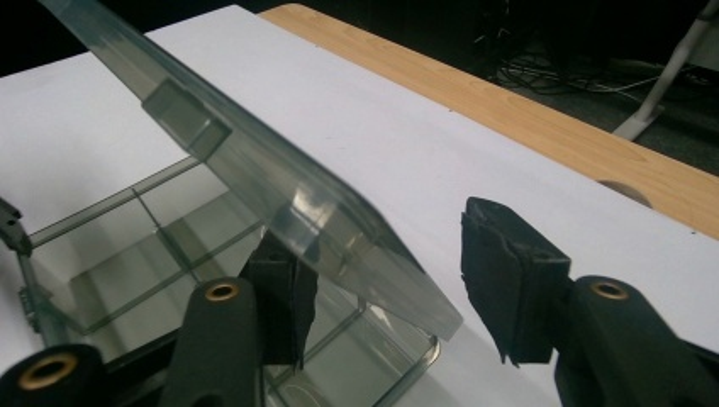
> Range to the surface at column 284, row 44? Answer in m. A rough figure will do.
0.45
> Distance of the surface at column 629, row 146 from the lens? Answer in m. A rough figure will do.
0.33
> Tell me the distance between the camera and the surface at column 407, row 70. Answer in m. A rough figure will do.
0.43
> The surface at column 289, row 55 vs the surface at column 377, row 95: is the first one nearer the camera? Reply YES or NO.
NO
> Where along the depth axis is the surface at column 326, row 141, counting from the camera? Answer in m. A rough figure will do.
0.32
